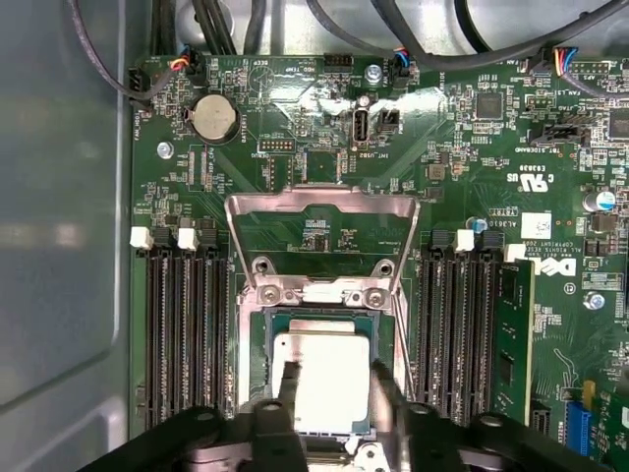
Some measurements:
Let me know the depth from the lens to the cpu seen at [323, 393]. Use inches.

6.8 inches

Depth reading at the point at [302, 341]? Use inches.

6.8 inches

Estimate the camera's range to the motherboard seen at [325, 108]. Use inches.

7.0 inches

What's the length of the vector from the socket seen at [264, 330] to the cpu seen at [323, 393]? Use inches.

1.5 inches

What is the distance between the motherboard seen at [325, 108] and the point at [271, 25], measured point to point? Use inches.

2.2 inches

